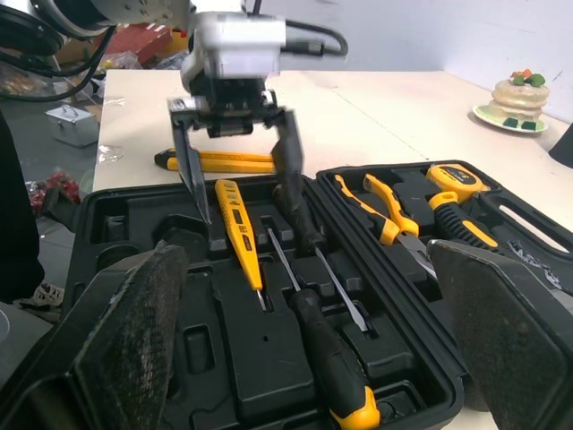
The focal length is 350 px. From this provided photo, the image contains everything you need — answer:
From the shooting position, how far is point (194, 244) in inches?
10.57

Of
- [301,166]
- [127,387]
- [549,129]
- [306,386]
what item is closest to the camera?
[127,387]

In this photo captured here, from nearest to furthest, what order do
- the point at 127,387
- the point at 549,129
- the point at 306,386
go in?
the point at 127,387, the point at 306,386, the point at 549,129

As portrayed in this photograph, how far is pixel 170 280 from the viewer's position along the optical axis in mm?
83

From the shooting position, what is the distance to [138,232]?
0.257 meters

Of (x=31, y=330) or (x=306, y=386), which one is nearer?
(x=306, y=386)

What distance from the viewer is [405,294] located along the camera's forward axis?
0.225 metres

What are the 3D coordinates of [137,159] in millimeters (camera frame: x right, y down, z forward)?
(-162, -60, 389)

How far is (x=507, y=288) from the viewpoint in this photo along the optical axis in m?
0.068

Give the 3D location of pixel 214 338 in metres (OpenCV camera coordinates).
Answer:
(-0.041, 0.072, 0.205)

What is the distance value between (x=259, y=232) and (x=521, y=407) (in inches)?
8.65

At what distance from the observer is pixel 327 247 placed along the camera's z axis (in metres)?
0.272

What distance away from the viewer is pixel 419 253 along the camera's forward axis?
0.263 metres

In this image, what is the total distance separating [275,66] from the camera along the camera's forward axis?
21.5 cm

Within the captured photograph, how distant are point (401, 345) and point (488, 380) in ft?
0.444

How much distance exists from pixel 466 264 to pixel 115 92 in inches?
23.41

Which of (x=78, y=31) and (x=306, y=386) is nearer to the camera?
(x=306, y=386)

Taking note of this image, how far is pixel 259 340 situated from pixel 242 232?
0.088 metres

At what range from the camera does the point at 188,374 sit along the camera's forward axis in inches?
7.32

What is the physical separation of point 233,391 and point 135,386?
12.7 cm

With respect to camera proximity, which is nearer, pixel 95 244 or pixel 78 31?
pixel 95 244

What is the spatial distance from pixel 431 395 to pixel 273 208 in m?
0.176

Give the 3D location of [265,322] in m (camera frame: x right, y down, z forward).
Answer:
(-0.012, 0.062, 0.206)
